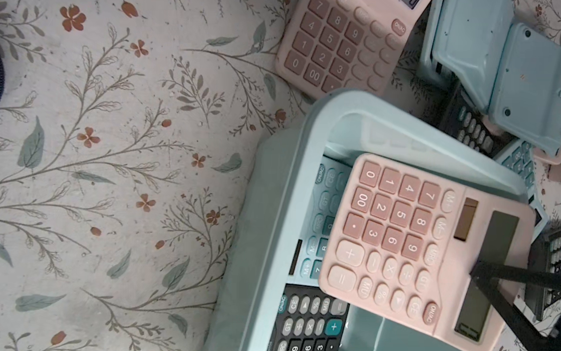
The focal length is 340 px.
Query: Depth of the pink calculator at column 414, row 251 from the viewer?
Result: 26.1 cm
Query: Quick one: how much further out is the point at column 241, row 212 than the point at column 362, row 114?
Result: 12.5 cm
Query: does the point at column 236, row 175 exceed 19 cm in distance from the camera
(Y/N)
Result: Y
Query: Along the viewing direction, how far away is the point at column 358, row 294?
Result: 26.4 cm
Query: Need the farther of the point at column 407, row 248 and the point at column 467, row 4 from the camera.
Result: the point at column 467, row 4
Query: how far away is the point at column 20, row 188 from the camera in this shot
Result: 25.3 cm
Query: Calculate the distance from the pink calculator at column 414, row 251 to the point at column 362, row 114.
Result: 12.6 cm
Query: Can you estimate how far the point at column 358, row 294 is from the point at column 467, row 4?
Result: 29.3 cm
